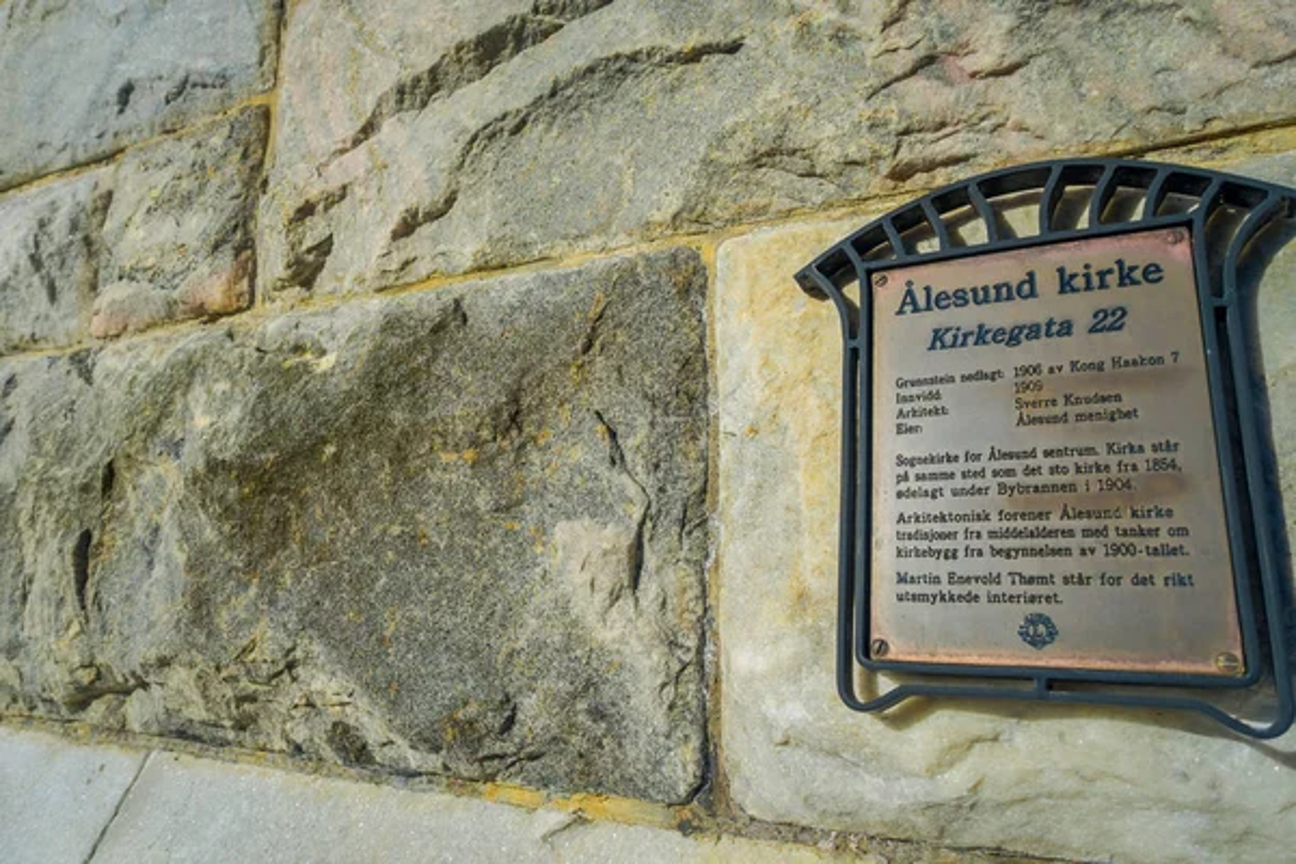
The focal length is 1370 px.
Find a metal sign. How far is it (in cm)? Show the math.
Pixel: (1059, 441)
Opposite edges: (1037, 165), (1081, 700)
Apparent size = √((1081 - 1037)² + (700 - 165)²) = 537 px
Actual size ≈ 43.0 cm
Depth = focal length × actual size / apparent size = 1370 × 43.0 / 537 = 109.7 cm
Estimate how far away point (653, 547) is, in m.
1.252
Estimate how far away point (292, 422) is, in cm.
144.8
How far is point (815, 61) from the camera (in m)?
1.277
